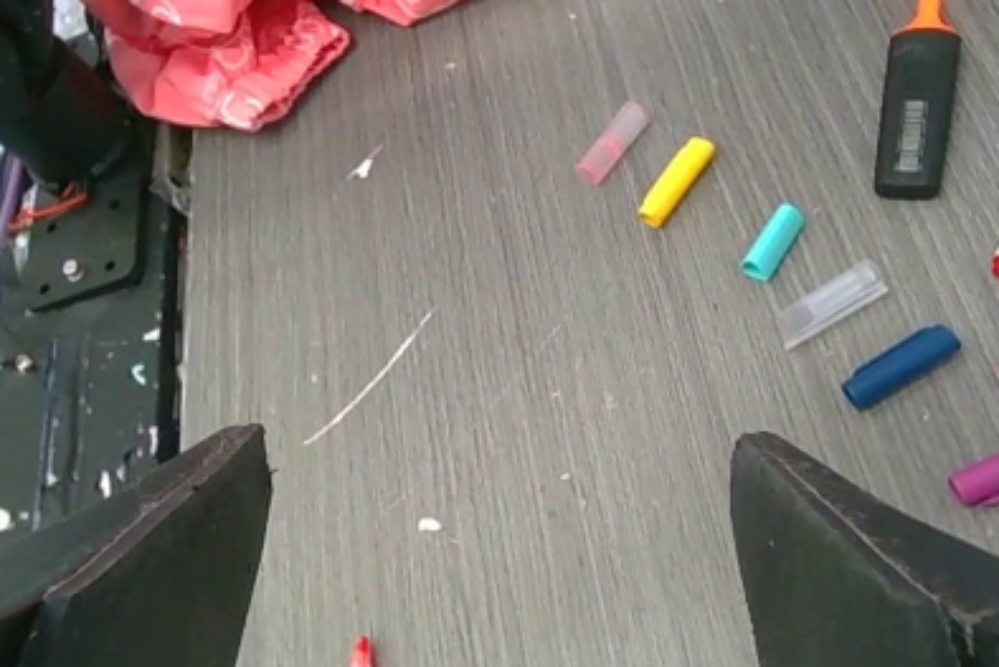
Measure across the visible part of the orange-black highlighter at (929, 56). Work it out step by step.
Physical size ~ 2.7 cm
Edges: (887, 50), (957, 61)
Size in pixels = sqrt((957 - 887)**2 + (61 - 50)**2) = 71 px
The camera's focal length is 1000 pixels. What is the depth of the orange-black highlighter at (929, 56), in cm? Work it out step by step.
Depth = focal length * physical size / size in pixels = 1000 * 2.7 / 71 = 38.0 cm
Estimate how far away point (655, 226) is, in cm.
41.8
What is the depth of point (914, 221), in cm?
38.2
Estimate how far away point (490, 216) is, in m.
0.450
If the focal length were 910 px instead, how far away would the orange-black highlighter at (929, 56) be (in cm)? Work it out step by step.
Depth = focal length * physical size / size in pixels = 910 * 2.7 / 71 = 34.6 cm
